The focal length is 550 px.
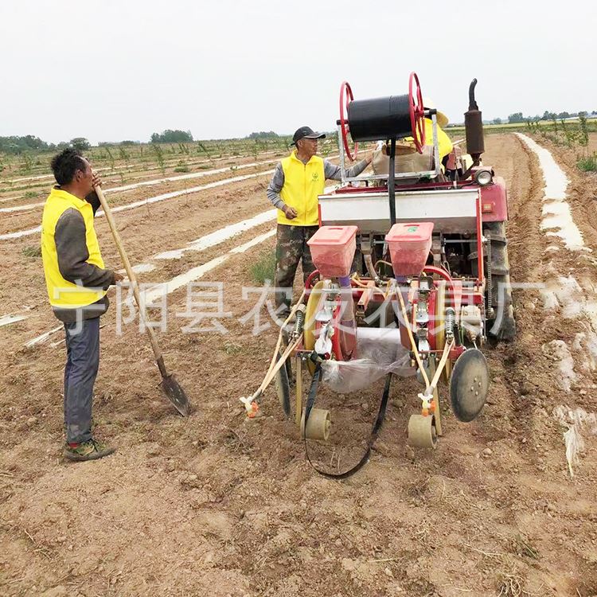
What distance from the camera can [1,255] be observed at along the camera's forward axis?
26.9ft

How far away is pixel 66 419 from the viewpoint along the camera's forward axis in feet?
11.0

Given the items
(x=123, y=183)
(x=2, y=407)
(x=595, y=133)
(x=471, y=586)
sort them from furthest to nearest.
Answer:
(x=595, y=133) > (x=123, y=183) > (x=2, y=407) > (x=471, y=586)

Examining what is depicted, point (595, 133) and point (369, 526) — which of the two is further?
point (595, 133)

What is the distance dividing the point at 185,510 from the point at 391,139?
260 cm

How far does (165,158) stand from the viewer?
29703 mm

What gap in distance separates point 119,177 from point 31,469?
57.1ft

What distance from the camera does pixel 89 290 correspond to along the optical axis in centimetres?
331

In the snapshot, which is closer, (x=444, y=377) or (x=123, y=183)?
(x=444, y=377)

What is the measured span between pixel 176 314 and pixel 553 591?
4.24 m

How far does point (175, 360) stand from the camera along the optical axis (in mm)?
4602

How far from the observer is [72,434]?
3314 mm

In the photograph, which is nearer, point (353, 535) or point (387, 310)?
point (353, 535)

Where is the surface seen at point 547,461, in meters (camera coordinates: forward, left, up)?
(3.04, -1.38, -0.90)

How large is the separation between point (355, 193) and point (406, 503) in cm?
253

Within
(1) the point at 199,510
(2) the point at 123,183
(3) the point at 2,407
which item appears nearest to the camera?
(1) the point at 199,510

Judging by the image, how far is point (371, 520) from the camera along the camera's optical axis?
2.66 m

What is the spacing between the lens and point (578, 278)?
18.7 ft

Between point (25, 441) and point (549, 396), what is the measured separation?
348cm

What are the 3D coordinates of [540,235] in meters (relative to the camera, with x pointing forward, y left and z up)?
(7.61, -3.36, 0.88)

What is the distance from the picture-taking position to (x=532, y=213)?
9.10 m

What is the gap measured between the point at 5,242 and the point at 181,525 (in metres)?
8.09

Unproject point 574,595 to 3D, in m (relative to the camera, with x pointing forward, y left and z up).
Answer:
(2.23, -1.12, -1.21)
